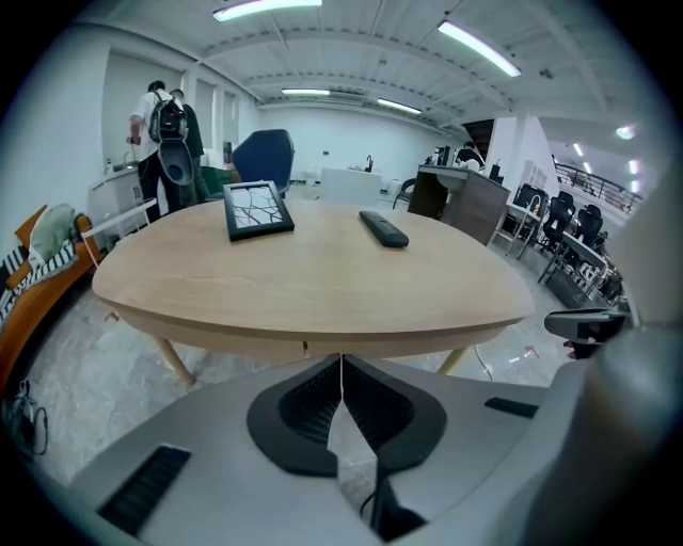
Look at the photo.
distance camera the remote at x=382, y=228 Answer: 11.1 in.
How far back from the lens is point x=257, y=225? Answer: 9.7 in.
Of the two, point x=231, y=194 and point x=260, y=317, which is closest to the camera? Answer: Point x=260, y=317.
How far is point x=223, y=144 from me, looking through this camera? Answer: 102.0 in.
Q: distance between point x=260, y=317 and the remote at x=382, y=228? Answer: 9.6 in.
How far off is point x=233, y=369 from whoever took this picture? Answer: 16.9 in.
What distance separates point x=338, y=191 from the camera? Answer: 73.0 in.
